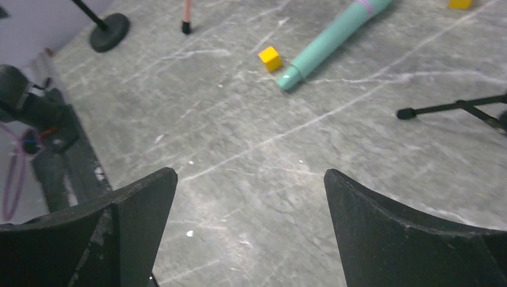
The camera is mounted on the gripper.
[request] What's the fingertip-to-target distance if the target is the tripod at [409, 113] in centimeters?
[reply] 25.8
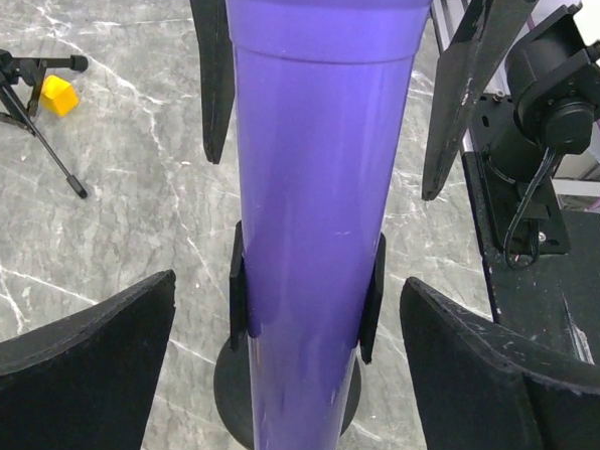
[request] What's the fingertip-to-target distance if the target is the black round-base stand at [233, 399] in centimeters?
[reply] 20.2
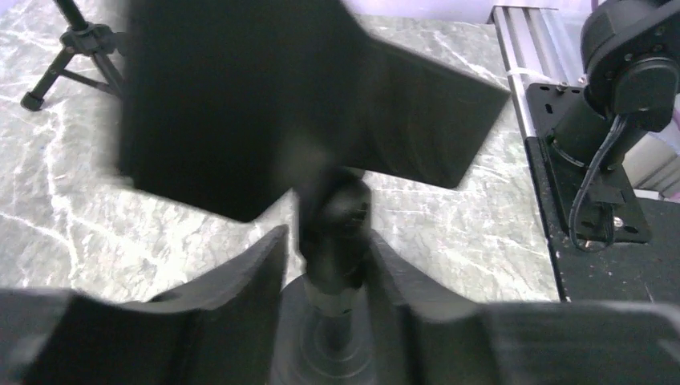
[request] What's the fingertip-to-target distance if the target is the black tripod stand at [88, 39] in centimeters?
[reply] 32.0
